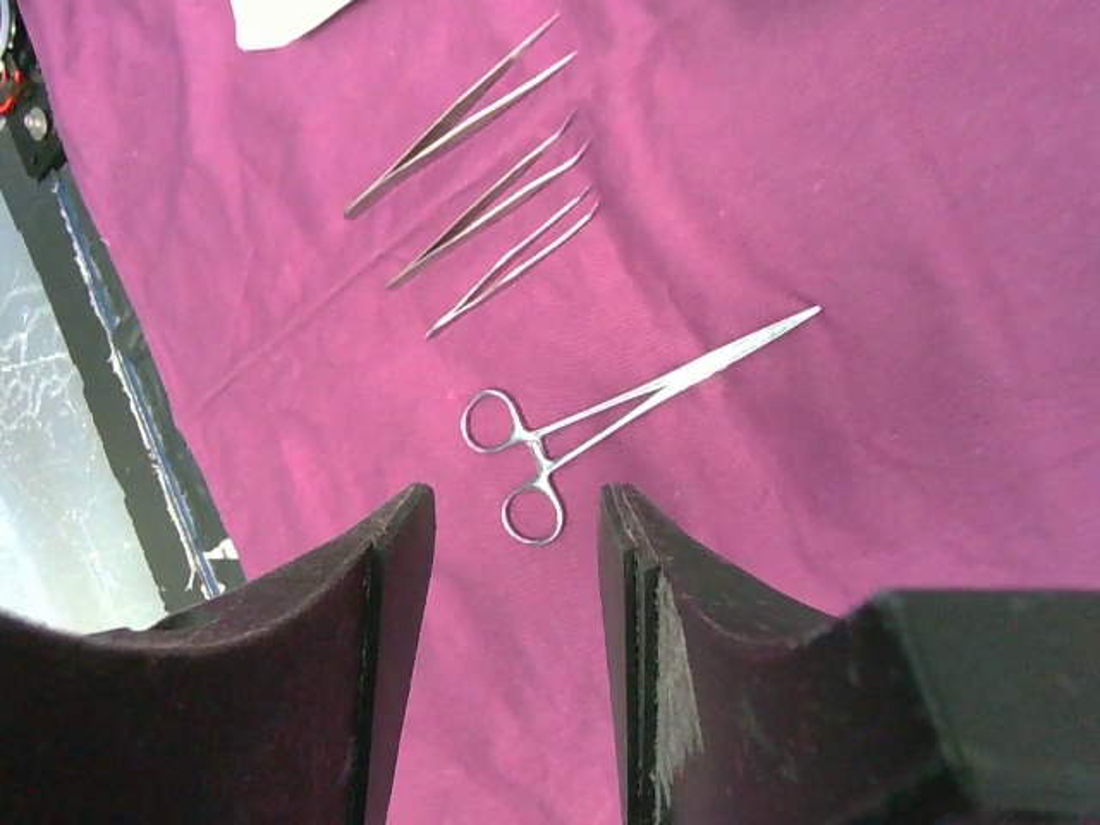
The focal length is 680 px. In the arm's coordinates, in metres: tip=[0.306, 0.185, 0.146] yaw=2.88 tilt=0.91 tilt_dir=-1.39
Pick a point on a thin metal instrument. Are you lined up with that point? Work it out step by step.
Thin metal instrument: at (708, 365)
Spot straight below the gripper: (679, 438)
Offset right in the image ≈ 0.011 m
Offset up in the image ≈ 0.028 m
Image right, in the arm's axes = (cos(yaw), sin(yaw)) = (cos(2.88), sin(2.88)) = (-0.966, 0.259)
Image up, in the arm's axes = (-sin(yaw), cos(yaw)) = (-0.259, -0.966)
Move = offset right · image right + offset up · image up = 0.011 · (-0.966, 0.259) + 0.028 · (-0.259, -0.966) = (-0.018, -0.024) m
Target = tip + move = (0.306, 0.185) + (-0.018, -0.024) = (0.288, 0.161) m
Length of the move = √((-0.018)² + (-0.024)²) = 0.030 m
Lined up (within 0.02 m)? 0.030 ≥ 0.02, so no
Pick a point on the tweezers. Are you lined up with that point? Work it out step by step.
Tweezers: at (449, 129)
Spot straight below the gripper: (679, 438)
Offset right in the image ≈ -0.103 m
Offset up in the image ≈ 0.129 m
Image right, in the arm's axes = (cos(yaw), sin(yaw)) = (cos(2.88), sin(2.88)) = (-0.966, 0.259)
Image up, in the arm's axes = (-sin(yaw), cos(yaw)) = (-0.259, -0.966)
Move = offset right · image right + offset up · image up = -0.103 · (-0.966, 0.259) + 0.129 · (-0.259, -0.966) = (0.066, -0.151) m
Target = tip + move = (0.306, 0.185) + (0.066, -0.151) = (0.372, 0.034) m
Length of the move = √(0.066² + (-0.151)²) = 0.165 m
Lined up (within 0.02 m)? 0.165 ≥ 0.02, so no
